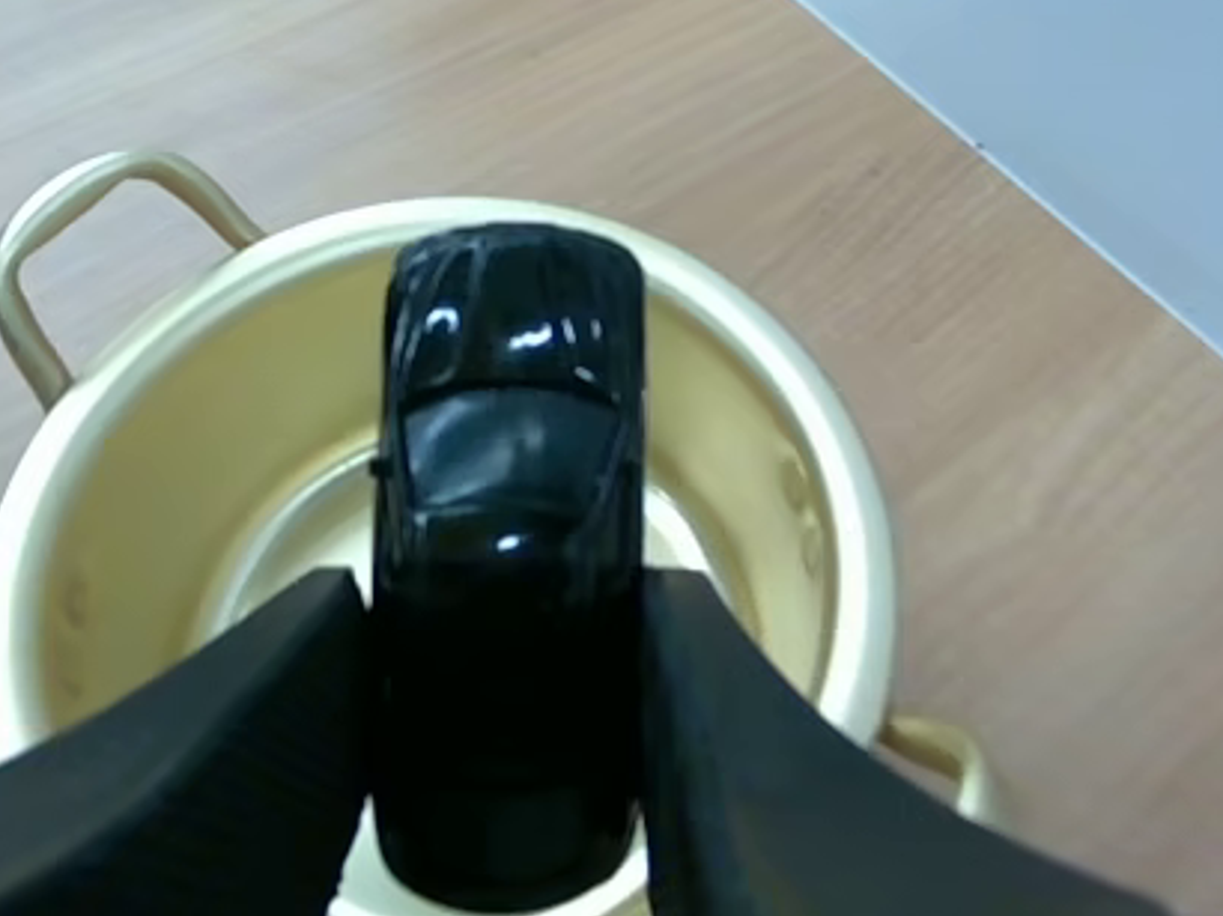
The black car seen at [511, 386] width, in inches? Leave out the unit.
1.0
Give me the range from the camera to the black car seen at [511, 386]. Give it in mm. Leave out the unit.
116
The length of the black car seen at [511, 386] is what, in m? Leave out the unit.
0.070
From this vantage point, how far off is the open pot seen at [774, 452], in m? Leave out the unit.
0.227
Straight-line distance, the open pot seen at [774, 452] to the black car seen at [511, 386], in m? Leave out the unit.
0.120
